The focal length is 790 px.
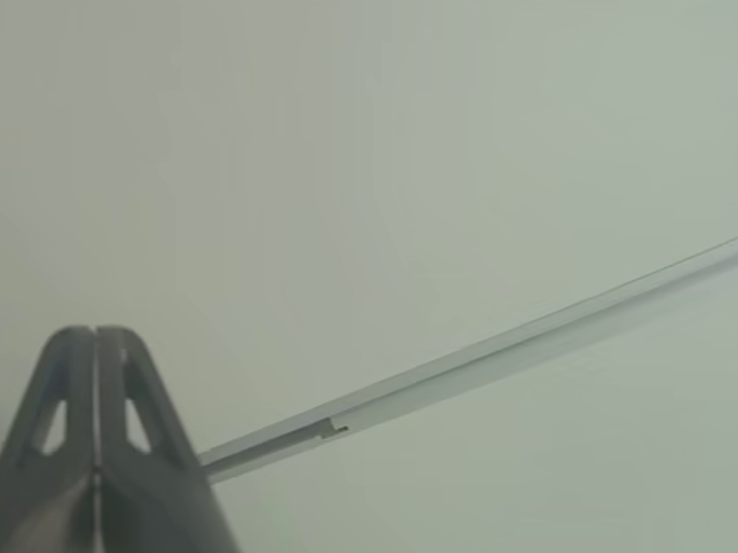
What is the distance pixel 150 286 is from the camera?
819mm

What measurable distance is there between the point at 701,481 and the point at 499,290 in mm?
507

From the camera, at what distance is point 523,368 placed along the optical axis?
3.439 feet

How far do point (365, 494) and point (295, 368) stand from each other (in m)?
0.267

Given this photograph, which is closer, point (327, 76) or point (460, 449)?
point (327, 76)

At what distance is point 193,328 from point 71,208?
210 millimetres

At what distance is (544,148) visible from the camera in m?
0.866

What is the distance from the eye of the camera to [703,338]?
1.090m

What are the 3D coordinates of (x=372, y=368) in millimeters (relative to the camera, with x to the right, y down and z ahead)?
(2, 111, 990)

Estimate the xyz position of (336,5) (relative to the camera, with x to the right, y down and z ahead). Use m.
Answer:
(-0.028, -0.232, 0.703)

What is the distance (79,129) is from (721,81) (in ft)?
2.000

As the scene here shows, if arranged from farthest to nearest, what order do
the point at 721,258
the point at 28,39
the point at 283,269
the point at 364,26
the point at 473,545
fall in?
the point at 473,545, the point at 721,258, the point at 283,269, the point at 364,26, the point at 28,39

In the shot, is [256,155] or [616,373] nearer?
[256,155]

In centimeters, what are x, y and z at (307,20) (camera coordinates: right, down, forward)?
(-5.2, -22.2, 70.3)

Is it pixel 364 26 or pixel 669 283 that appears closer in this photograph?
pixel 364 26

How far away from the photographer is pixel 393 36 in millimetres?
738

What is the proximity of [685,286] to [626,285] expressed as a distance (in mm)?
69

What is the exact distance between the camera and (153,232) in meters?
0.778

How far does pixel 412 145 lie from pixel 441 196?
7.5 centimetres

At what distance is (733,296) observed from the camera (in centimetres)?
106.3

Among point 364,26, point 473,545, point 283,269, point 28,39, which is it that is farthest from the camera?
point 473,545

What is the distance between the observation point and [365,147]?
80.0cm

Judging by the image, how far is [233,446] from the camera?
1.007m
